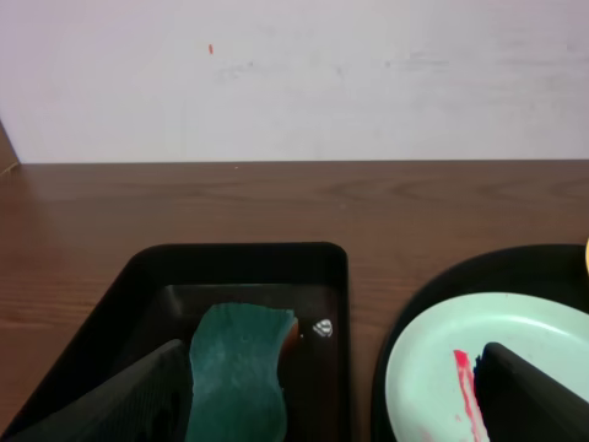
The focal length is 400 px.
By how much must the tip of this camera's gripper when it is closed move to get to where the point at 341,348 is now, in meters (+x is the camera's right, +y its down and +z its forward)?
(0.027, 0.060, 0.198)

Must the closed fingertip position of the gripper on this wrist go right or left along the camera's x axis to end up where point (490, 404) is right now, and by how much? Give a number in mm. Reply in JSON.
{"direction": "right", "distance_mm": 35}

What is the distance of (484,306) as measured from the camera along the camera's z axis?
0.969 feet

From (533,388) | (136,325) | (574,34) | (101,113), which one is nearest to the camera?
(533,388)

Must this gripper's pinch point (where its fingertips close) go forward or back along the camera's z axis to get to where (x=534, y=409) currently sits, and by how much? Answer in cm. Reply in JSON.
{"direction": "back", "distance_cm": 2.9}

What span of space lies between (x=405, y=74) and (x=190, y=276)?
38.2cm

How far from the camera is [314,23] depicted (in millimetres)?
510

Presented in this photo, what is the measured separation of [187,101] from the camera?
590 mm

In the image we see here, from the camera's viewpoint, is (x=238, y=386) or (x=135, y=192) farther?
(x=135, y=192)

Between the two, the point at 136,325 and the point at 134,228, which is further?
the point at 134,228

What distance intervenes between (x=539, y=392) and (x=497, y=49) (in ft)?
1.806

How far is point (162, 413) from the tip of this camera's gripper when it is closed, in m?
0.038

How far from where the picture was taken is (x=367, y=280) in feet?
1.193

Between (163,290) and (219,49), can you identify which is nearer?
(163,290)

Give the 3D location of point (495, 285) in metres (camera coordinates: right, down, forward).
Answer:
(0.174, 0.056, 0.330)

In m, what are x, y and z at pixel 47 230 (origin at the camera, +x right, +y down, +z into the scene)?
(-0.287, 0.011, 0.493)

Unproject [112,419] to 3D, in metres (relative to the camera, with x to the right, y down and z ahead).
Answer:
(-0.029, 0.032, 0.067)

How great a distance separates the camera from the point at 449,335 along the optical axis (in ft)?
0.935

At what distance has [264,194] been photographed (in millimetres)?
525

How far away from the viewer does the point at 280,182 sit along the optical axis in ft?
1.818

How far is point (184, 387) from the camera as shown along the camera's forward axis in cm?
9.7

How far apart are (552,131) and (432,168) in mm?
181

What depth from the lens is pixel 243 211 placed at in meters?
0.491

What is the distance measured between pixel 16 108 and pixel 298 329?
583mm

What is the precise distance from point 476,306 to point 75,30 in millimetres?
599

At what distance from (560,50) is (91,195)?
654 millimetres

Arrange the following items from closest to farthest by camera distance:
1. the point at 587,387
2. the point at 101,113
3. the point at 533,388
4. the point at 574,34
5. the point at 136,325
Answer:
the point at 533,388 → the point at 587,387 → the point at 136,325 → the point at 574,34 → the point at 101,113
